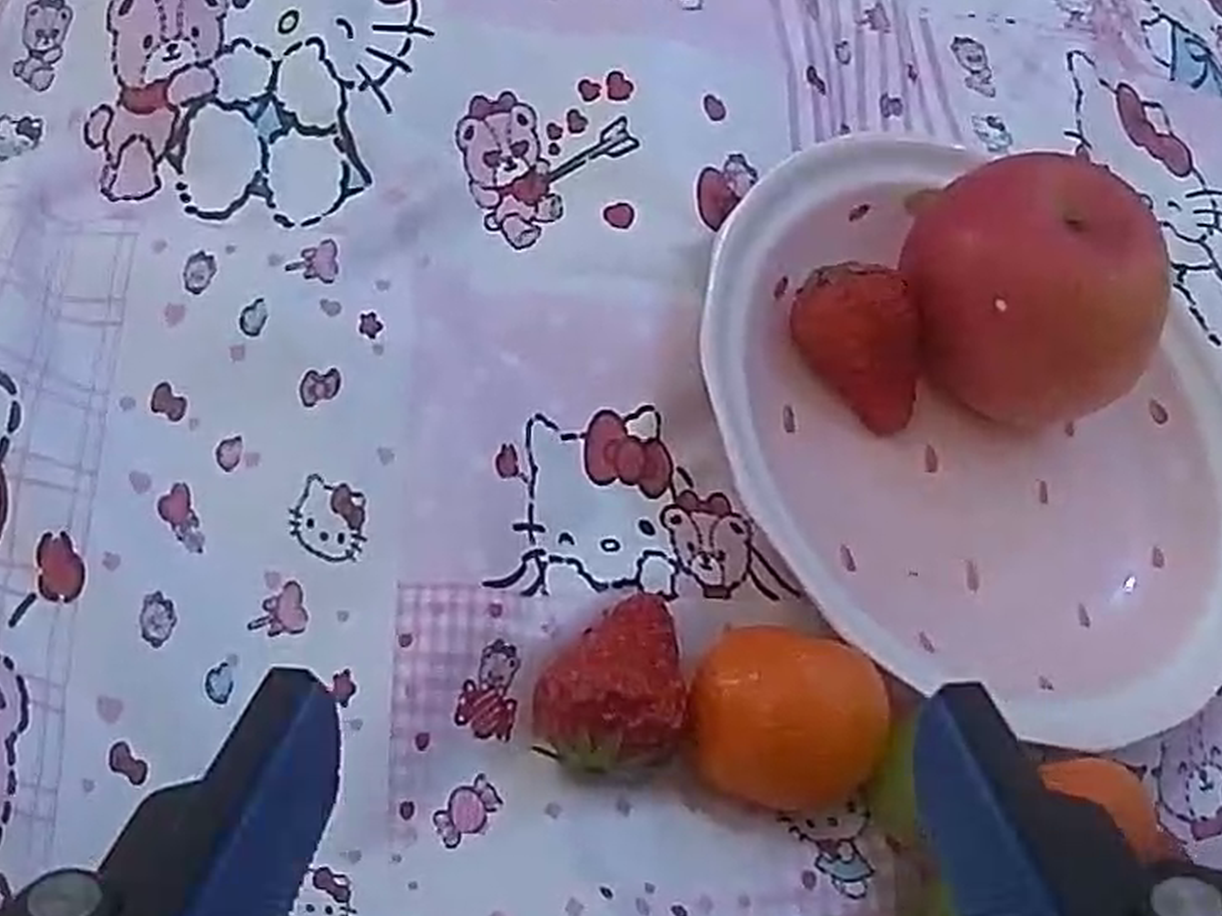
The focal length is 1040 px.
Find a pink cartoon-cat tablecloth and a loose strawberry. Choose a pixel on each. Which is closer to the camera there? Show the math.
Pink cartoon-cat tablecloth: pixel (315, 294), depth ≈ 23.6 cm
Loose strawberry: pixel (612, 688), depth ≈ 20.6 cm
Comparison: 20.6 < 23.6
Answer: loose strawberry
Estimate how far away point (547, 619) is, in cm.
22.9
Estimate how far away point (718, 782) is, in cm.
21.0
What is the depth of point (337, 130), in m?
0.265
